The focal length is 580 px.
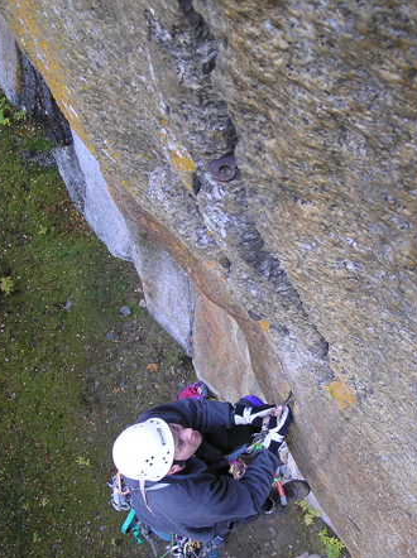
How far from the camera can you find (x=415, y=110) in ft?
6.18

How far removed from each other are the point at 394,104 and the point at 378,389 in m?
1.85

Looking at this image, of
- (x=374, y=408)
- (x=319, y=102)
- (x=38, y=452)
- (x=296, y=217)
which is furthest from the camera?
(x=38, y=452)

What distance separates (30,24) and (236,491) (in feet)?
11.2

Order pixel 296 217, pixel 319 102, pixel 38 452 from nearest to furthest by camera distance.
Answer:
pixel 319 102 → pixel 296 217 → pixel 38 452

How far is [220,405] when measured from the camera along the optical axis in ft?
17.1

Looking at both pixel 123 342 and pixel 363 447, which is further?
pixel 123 342

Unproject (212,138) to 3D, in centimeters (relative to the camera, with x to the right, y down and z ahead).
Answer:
(2, -67, 282)

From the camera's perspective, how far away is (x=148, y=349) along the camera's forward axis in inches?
331

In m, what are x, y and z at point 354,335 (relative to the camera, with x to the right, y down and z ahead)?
(0.81, 0.31, 3.19)

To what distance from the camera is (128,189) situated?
410 cm

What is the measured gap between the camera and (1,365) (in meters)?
8.51

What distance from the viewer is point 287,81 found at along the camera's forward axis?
7.14 ft

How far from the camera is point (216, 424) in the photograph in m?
5.19

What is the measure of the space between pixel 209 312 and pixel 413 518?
3580mm

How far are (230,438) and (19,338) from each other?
4.63 metres

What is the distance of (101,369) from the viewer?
8.34 meters

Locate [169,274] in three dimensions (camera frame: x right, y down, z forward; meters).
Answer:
(-0.49, -0.05, 7.52)

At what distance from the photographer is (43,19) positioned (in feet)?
10.9

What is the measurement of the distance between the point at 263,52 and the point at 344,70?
335mm

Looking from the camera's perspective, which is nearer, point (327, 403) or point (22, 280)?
point (327, 403)

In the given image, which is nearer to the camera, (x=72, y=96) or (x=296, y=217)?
(x=296, y=217)

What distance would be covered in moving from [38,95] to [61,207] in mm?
2046
